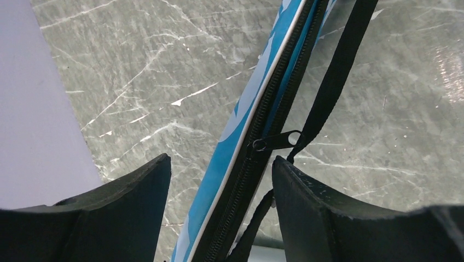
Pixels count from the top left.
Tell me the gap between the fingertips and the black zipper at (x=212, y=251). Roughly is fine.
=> It measures 52 mm.
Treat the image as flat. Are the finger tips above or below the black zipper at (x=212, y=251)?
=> In the image, the finger tips are above the black zipper at (x=212, y=251).
